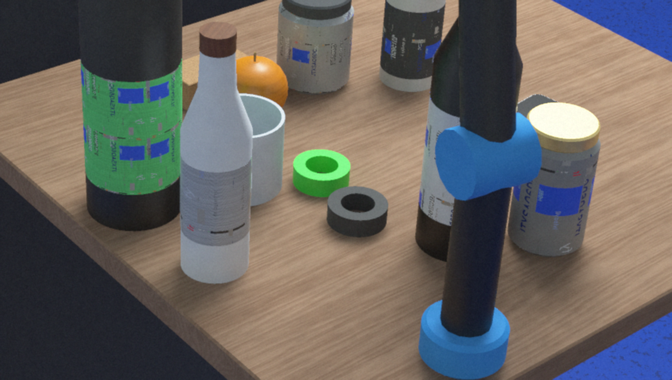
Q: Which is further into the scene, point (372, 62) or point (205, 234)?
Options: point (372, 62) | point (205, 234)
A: point (372, 62)
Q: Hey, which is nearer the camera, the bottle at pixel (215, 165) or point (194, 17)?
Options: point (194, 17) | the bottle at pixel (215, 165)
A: the bottle at pixel (215, 165)
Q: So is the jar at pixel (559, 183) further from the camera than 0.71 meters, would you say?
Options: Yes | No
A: Yes
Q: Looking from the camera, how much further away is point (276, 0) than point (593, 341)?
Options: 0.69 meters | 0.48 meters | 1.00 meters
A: 0.48 meters
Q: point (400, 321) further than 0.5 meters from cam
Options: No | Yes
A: Yes
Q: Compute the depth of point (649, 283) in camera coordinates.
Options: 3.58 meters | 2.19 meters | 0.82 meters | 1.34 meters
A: 1.34 meters
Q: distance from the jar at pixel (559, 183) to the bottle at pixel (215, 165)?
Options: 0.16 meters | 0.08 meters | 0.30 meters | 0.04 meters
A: 0.30 meters
